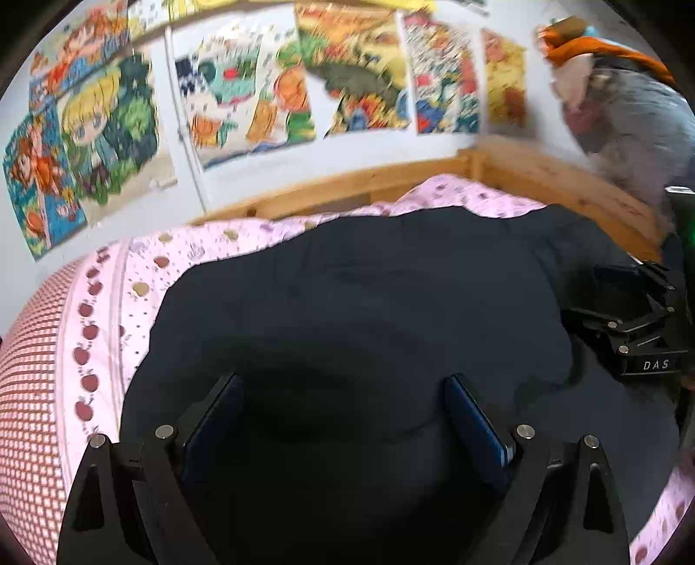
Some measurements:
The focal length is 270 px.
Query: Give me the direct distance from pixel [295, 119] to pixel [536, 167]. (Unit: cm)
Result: They're about 57.6 centimeters apart.
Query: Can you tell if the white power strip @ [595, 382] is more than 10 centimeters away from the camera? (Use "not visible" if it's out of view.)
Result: not visible
